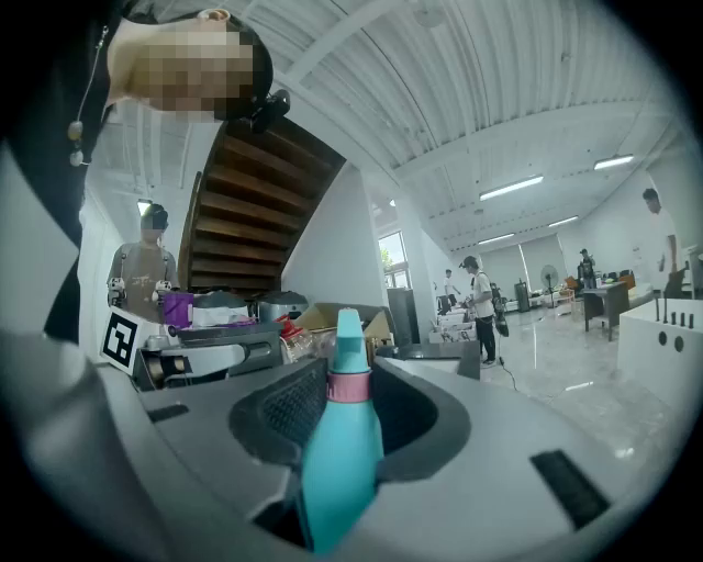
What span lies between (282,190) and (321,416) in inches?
76.69

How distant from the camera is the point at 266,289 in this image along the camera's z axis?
90.25 inches

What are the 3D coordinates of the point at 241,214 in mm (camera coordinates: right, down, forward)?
(-1134, -661, 1453)

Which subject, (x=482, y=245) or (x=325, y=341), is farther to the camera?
(x=482, y=245)

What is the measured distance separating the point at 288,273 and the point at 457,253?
4195mm

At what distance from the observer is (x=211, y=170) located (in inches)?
39.74

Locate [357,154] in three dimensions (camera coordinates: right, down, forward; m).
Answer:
(0.057, -1.251, 1.431)

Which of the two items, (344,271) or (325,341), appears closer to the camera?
(325,341)

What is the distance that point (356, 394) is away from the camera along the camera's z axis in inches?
3.56

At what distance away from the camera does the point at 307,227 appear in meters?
2.069

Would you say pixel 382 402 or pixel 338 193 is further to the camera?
pixel 338 193

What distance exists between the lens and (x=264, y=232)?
1789mm

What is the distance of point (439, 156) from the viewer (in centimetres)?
155.2

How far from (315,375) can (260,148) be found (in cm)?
185.7

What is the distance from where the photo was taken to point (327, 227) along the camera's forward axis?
72.63 inches

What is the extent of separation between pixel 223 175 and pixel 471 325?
9.025ft

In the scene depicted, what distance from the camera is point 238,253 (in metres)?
1.728

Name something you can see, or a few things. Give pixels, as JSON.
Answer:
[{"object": "teal spray bottle", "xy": [338, 450]}]
